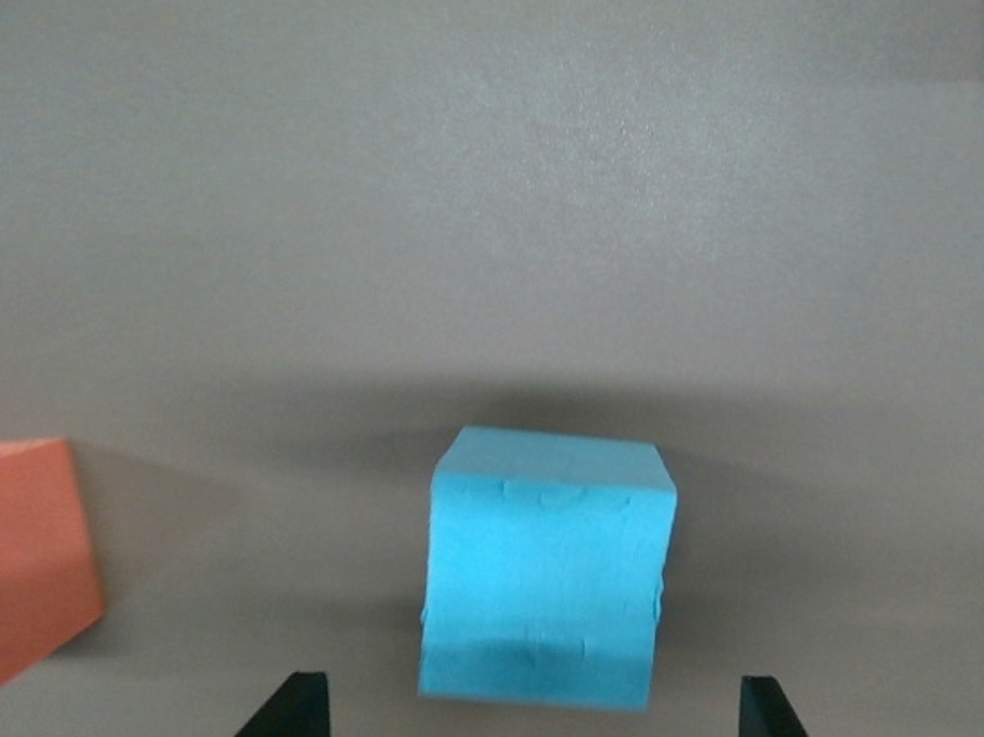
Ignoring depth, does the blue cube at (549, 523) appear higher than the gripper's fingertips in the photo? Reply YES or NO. YES
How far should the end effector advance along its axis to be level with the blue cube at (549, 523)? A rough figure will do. 1cm
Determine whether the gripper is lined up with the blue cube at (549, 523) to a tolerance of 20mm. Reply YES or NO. NO
